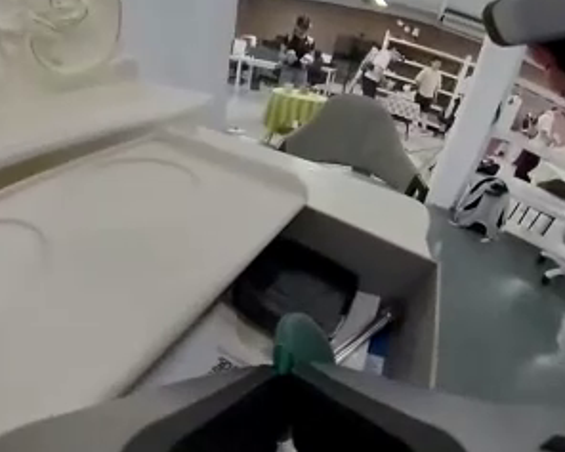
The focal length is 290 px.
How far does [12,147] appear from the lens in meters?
0.147

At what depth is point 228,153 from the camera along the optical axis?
0.659ft

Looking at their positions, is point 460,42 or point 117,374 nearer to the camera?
point 117,374

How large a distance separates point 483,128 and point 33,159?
2.331 metres

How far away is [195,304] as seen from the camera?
104 mm

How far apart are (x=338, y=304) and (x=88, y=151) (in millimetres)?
215

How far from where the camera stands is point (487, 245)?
5.376 ft

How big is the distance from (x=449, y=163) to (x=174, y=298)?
228.5 cm

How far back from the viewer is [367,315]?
184 mm

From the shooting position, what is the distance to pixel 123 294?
9.9 cm

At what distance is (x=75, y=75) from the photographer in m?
0.251

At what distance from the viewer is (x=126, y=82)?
316 mm

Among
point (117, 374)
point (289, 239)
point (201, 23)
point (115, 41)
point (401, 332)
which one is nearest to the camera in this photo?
point (117, 374)

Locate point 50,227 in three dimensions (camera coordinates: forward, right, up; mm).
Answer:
(117, -113, -1)

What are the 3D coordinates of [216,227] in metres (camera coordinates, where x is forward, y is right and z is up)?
(0.143, -0.033, -0.001)

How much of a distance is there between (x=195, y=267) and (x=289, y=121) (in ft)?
9.150

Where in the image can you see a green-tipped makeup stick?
(302, 342)

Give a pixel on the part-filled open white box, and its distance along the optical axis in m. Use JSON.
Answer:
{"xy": [390, 252], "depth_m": 0.180}

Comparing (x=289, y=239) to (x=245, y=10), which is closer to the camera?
(x=289, y=239)
